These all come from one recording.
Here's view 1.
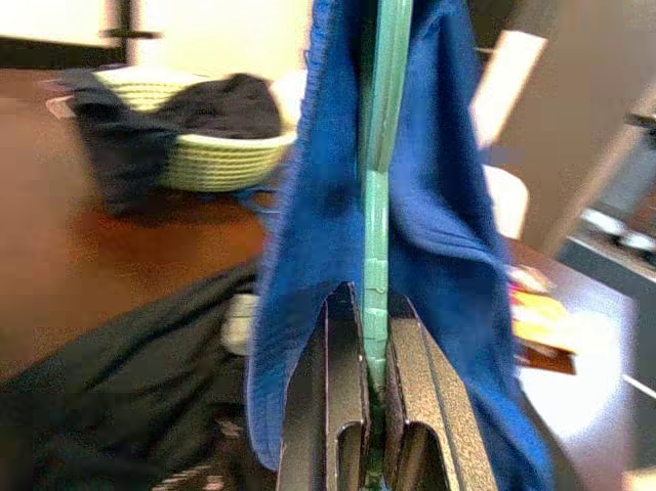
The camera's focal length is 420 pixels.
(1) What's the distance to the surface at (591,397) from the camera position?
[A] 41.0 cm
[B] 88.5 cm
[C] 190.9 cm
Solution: A
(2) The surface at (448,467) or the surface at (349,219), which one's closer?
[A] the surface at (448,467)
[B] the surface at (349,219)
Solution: A
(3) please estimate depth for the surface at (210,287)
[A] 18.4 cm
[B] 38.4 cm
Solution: B
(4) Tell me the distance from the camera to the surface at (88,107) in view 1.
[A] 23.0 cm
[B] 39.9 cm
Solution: B
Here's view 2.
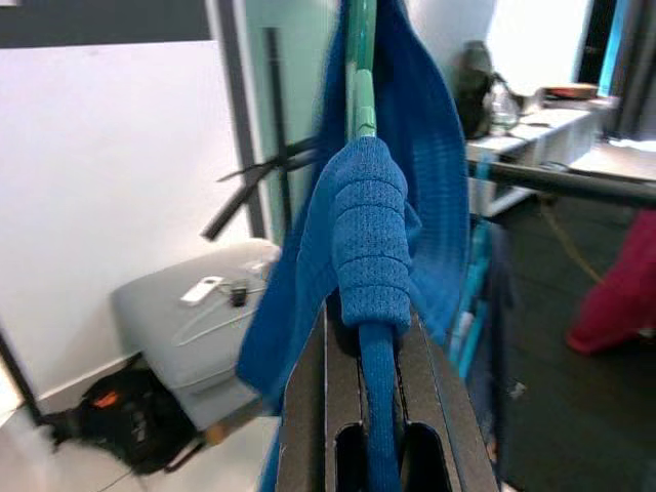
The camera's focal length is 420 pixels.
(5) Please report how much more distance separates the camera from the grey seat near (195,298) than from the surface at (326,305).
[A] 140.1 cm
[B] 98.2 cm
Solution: B
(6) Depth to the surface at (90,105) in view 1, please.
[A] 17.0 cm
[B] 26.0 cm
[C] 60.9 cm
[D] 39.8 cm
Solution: D
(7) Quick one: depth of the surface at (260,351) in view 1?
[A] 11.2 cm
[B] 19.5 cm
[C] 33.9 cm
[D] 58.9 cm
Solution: A
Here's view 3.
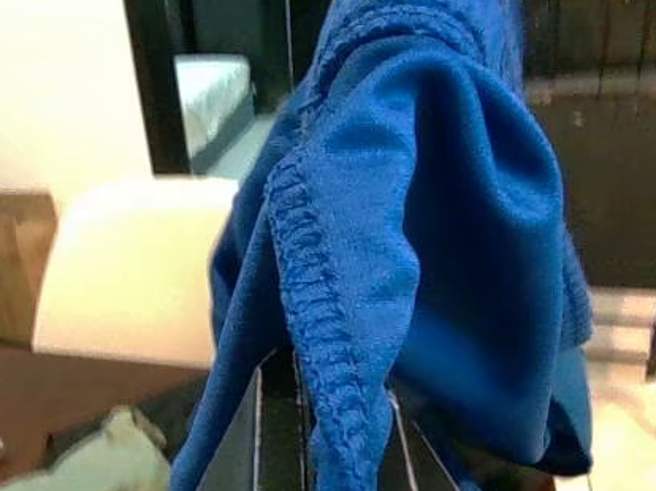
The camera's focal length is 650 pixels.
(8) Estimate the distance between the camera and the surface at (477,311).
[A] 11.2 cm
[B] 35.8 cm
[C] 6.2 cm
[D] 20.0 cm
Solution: A
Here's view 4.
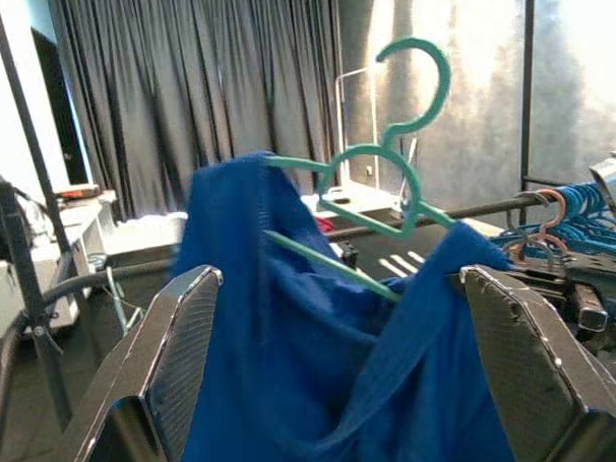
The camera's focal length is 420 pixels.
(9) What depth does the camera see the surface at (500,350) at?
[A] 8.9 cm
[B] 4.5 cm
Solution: A
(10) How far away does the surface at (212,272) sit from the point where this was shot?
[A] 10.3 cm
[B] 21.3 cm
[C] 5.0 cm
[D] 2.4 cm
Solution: A
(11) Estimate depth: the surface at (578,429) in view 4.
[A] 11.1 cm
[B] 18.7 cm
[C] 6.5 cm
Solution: C
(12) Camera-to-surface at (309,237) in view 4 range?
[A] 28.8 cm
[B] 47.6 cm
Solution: A
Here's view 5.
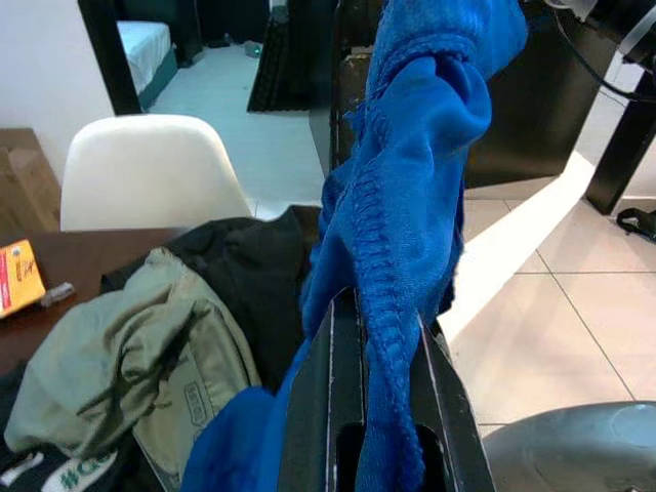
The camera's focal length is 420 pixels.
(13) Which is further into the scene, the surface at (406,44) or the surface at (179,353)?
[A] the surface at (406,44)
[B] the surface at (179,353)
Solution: B
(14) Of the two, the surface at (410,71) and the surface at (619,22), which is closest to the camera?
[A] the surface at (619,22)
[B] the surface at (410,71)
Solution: B
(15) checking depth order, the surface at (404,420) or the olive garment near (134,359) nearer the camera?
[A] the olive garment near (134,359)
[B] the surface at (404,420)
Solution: B
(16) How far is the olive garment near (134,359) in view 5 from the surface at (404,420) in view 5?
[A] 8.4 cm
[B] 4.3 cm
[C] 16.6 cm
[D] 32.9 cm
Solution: D
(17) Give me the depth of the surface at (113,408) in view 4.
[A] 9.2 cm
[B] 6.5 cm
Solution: B
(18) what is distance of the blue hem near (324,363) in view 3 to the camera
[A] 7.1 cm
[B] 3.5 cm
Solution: A
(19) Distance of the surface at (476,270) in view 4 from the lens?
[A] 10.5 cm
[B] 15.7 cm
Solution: A
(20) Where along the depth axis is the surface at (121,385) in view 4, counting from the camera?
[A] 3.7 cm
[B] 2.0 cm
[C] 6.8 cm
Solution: C
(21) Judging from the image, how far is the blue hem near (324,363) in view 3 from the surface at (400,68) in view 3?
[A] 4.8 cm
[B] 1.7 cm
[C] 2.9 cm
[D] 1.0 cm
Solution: A
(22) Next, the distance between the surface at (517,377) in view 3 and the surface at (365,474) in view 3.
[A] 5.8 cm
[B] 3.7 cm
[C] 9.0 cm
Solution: A
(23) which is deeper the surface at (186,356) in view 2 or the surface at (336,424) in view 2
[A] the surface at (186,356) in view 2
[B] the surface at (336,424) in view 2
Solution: A
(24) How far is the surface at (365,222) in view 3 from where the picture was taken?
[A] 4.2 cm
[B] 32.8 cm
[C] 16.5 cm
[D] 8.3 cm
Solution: D
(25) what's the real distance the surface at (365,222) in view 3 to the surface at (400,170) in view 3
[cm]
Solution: 1.1 cm
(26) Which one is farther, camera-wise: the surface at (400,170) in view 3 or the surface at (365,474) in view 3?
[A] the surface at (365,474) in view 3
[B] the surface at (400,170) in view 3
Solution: B
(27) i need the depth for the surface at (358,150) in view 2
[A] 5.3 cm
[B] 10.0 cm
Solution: B
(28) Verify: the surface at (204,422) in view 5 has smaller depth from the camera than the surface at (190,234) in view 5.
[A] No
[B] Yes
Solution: B
